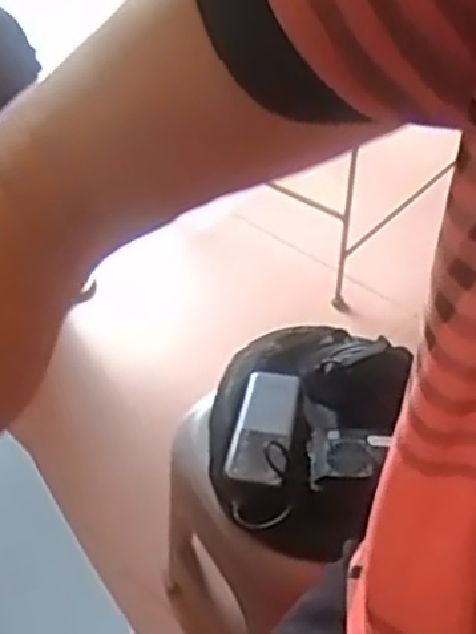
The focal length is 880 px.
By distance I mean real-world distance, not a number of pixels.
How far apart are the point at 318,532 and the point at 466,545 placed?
472mm

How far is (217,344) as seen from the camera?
145.7cm

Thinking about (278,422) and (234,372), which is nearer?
(278,422)

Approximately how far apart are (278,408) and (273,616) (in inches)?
12.08

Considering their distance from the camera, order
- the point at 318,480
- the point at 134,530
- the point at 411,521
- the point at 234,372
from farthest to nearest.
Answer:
the point at 134,530
the point at 234,372
the point at 318,480
the point at 411,521

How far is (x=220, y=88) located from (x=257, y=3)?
0.025m

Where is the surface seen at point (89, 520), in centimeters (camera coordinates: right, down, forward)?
(-23.1, 31.6, 138.1)

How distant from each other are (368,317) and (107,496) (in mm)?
515

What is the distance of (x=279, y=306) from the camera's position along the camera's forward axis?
1.485m

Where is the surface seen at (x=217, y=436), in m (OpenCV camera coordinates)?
(-0.020, 0.116, 0.855)

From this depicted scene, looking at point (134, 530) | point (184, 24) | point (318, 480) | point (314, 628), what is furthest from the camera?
point (134, 530)

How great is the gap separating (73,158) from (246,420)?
1.933 feet

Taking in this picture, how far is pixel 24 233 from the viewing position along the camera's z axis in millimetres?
253

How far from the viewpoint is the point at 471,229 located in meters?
0.247

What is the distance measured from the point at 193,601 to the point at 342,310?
0.624m

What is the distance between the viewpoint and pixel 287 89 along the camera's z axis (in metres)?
0.247

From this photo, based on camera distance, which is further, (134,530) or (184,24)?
(134,530)

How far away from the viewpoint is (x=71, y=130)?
0.850 ft

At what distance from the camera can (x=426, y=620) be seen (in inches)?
14.28

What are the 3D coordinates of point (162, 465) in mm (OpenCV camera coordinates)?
(-120, 239, 1422)

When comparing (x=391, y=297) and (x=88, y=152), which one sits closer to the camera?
(x=88, y=152)

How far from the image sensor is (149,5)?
0.249m

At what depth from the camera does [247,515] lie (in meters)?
0.779
